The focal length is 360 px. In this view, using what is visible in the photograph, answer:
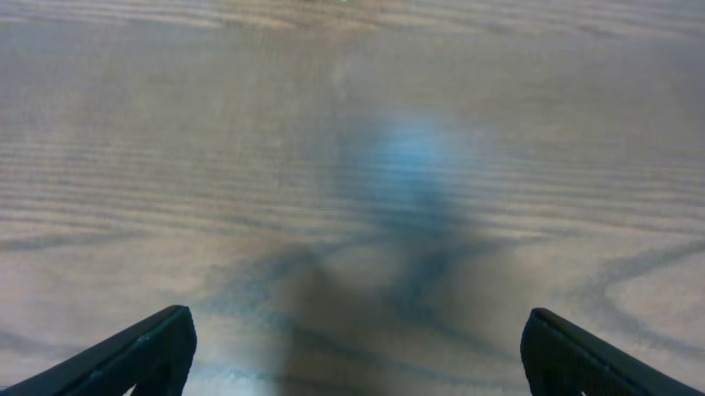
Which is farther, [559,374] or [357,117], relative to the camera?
[357,117]

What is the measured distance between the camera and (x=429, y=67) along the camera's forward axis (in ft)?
0.910

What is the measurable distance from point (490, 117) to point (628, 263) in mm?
127

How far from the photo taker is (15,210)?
0.725 ft

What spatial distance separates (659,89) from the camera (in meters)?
0.272

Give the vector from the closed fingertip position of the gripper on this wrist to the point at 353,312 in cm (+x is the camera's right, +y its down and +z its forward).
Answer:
(0.0, 3.0, 10.3)

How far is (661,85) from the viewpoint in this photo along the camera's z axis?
0.274 metres

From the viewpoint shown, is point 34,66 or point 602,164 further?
point 34,66

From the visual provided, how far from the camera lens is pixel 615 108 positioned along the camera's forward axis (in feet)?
0.866

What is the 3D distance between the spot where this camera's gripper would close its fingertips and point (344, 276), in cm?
11.3

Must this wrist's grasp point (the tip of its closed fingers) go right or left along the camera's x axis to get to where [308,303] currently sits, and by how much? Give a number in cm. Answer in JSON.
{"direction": "left", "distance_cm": 2.5}

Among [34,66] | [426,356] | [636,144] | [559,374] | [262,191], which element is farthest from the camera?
[34,66]

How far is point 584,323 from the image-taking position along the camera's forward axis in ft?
0.650

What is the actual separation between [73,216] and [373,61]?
0.760 ft

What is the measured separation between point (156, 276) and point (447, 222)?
175 millimetres

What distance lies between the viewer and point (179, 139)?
0.245 m

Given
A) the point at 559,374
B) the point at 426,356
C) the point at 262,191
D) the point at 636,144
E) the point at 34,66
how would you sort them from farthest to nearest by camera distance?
the point at 34,66 > the point at 636,144 > the point at 262,191 > the point at 426,356 > the point at 559,374

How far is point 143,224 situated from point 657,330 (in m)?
0.304

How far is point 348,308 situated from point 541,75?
229mm

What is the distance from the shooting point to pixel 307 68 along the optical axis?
275 mm

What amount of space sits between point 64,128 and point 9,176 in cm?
4.5

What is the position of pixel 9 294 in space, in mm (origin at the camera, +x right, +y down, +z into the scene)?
(-195, 54, 200)

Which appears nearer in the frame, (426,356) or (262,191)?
(426,356)

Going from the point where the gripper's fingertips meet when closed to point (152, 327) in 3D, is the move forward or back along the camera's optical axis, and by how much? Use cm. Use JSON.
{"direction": "back", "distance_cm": 1.7}

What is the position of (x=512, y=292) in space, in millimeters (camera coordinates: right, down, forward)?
(90, 54, 205)

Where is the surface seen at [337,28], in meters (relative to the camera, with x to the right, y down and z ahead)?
(-0.015, -0.141, 0.294)

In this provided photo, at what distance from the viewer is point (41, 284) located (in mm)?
202
